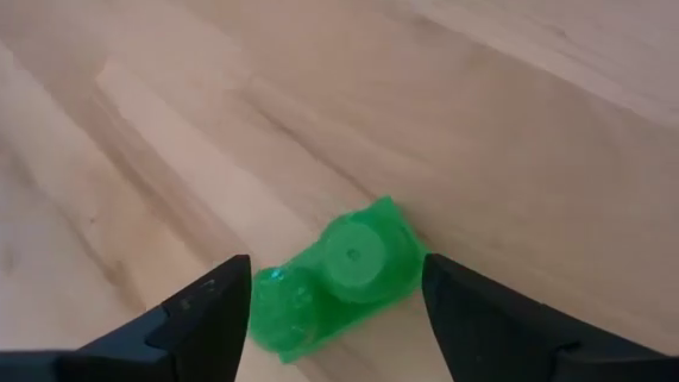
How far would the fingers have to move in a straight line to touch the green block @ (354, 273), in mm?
6 millimetres.
